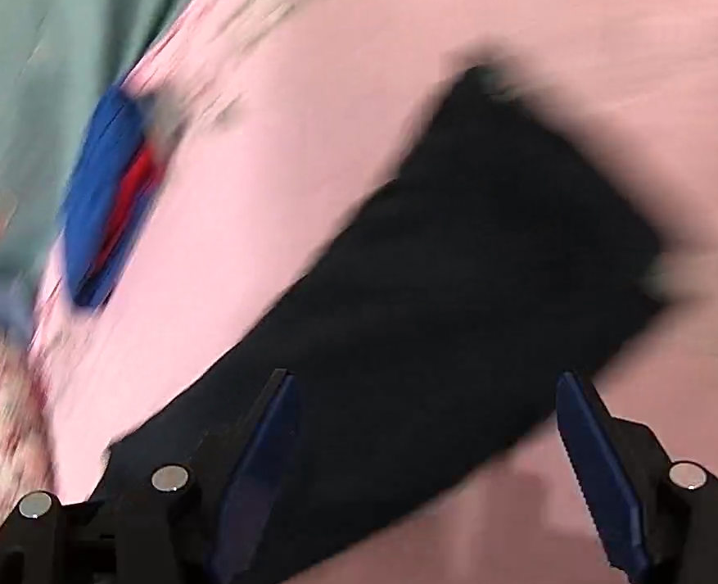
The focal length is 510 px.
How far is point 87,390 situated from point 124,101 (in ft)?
1.15

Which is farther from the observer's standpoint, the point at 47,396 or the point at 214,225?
the point at 47,396

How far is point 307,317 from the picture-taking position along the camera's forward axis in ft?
0.83

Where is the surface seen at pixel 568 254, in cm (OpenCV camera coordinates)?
(6.5, -1.1, 14.8)

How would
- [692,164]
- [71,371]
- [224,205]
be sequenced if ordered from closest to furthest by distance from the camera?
[692,164] → [224,205] → [71,371]

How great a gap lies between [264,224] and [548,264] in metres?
0.21

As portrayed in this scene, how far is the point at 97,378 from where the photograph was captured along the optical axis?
540mm

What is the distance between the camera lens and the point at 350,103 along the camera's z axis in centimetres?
28.4

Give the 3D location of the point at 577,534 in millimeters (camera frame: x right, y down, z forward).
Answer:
(61, 74, 127)

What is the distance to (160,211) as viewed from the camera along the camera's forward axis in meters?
0.48

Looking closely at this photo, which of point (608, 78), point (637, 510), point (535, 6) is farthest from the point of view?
point (535, 6)

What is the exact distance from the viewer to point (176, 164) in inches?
18.70

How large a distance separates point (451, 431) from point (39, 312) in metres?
0.86

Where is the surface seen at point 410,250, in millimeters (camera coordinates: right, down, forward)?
(21, -17, 202)

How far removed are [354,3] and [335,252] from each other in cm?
18.9

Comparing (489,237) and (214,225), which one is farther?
(214,225)

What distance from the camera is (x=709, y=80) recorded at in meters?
0.13

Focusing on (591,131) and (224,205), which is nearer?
(591,131)

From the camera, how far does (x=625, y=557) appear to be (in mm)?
63

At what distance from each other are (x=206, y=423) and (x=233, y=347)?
51 millimetres

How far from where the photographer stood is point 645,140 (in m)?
0.15

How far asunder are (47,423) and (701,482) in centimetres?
90.9

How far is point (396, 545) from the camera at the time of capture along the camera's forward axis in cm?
18.2
